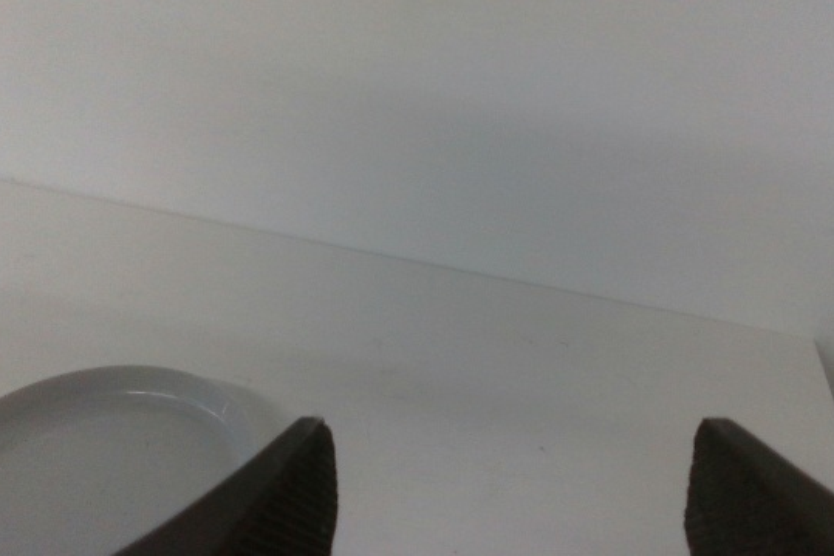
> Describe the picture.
Two dark gripper fingers reach over a plain whitish surface with a pale grey dish at the lower left and a pale wall behind.
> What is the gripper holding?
The gripper isn't holding anything.
> Left or right: where is the bowl @ x=112, y=448 relative to the jaws?
Left
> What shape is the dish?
It looks round, though part of it is out of view.
> How far away along the pointing direction is the bowl @ x=112, y=448 from the gripper fingertips?
11.4 in
